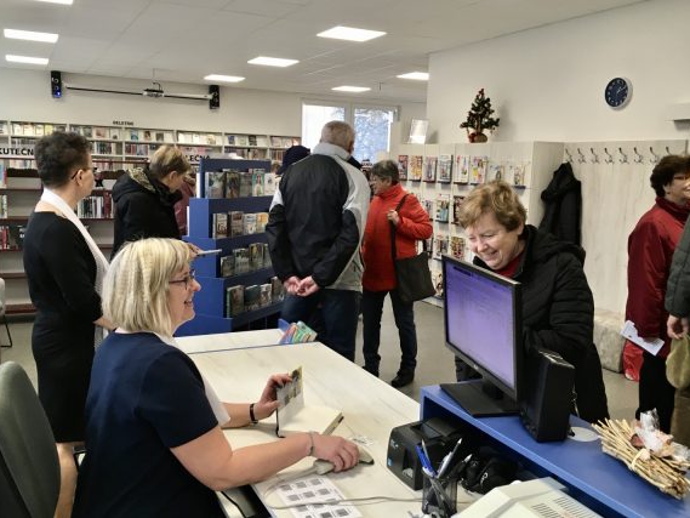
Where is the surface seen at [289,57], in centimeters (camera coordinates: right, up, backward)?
(-80, 288, -837)

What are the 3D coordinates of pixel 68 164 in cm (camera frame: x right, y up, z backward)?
(-112, 38, -236)

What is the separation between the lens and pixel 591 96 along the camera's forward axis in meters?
5.50

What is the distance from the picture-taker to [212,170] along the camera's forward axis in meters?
3.87

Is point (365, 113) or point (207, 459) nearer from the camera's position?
point (207, 459)

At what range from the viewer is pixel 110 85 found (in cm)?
1088

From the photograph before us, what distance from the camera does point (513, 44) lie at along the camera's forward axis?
6.33 meters

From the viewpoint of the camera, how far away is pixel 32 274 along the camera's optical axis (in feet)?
7.39

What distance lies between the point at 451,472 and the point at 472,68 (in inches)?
249

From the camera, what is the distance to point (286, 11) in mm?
5781

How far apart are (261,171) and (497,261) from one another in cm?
282

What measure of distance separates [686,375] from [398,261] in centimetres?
202

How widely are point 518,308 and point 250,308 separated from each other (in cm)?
298

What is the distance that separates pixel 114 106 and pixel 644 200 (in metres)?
9.39

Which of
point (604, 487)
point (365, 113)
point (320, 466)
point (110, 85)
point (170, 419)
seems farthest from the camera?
point (365, 113)

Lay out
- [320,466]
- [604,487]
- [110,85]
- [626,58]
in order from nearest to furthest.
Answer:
[604,487] → [320,466] → [626,58] → [110,85]

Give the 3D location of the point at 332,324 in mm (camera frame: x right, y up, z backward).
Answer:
(-68, -368, -3295)

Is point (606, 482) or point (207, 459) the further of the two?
point (207, 459)

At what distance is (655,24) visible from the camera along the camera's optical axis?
488 centimetres

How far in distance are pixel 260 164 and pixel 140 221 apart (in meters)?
1.34

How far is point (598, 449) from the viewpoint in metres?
1.27

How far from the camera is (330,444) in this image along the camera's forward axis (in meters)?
1.58

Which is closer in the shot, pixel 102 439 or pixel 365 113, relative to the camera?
pixel 102 439
